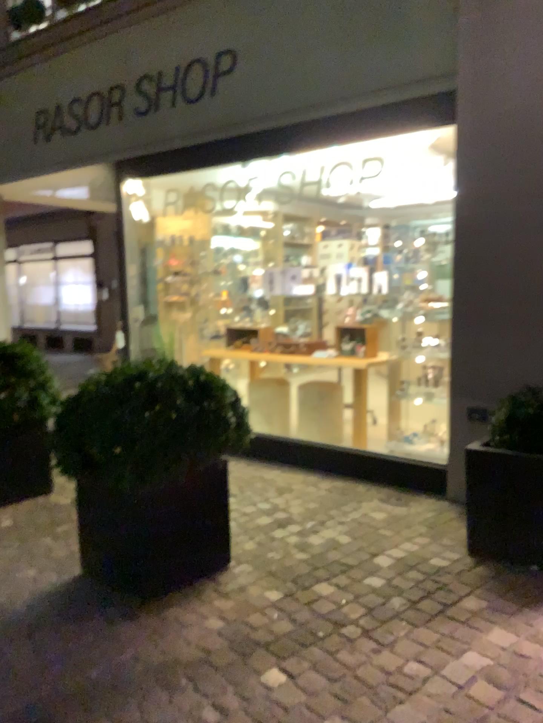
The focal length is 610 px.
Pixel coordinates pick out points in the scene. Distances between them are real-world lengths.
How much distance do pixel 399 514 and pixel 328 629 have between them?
3.97 feet

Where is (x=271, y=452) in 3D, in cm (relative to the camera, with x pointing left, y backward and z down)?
(-1, -455, 74)

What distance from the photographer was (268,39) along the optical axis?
4.11 meters

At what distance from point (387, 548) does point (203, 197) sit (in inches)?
120

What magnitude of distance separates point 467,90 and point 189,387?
2.26 meters

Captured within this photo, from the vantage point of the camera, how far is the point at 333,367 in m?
4.80

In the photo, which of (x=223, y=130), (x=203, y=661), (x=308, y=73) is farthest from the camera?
(x=223, y=130)

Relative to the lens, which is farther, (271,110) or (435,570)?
(271,110)

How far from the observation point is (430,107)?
3512 mm

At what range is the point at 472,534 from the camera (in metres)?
2.83

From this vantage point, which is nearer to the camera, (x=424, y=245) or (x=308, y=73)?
(x=308, y=73)

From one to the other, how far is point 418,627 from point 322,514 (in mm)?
1195

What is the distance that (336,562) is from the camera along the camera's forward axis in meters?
2.79

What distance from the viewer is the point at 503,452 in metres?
2.68

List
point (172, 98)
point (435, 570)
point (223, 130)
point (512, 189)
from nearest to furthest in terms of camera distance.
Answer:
point (435, 570) → point (512, 189) → point (223, 130) → point (172, 98)

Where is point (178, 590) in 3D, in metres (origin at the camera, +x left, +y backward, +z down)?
(0.39, -2.57, 1.00)

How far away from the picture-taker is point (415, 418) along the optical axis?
15.4 feet

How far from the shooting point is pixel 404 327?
4.77 meters

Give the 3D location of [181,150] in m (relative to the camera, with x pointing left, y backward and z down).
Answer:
(0.70, -4.73, -1.59)

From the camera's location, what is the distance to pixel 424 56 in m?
3.46

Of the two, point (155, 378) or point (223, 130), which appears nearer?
point (155, 378)

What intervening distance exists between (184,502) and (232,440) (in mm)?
339

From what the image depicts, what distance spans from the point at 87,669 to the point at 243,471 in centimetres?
223
